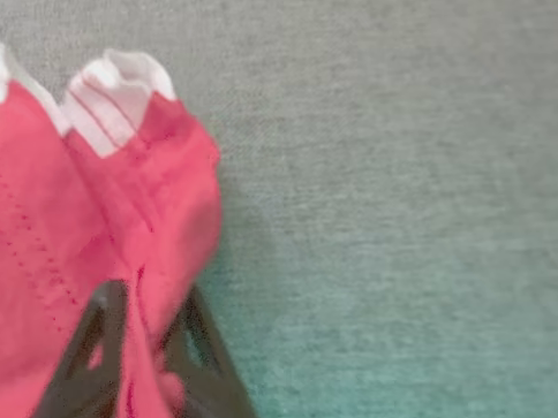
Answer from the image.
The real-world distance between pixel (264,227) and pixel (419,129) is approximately 4 centimeters.
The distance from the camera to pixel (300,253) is 10 centimeters.
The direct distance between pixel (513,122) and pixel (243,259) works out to 6 centimeters.
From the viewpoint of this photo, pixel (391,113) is 12 centimeters away.
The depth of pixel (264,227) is 10 centimeters.
